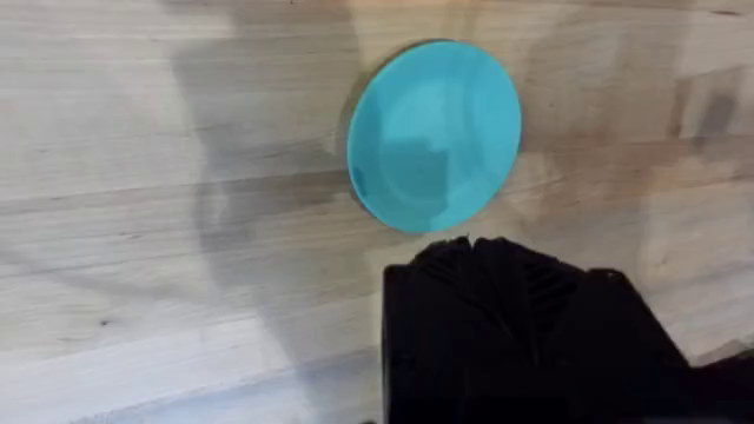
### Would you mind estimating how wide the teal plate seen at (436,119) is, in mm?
About 114 mm

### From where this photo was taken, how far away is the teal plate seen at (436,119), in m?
About 0.256 m

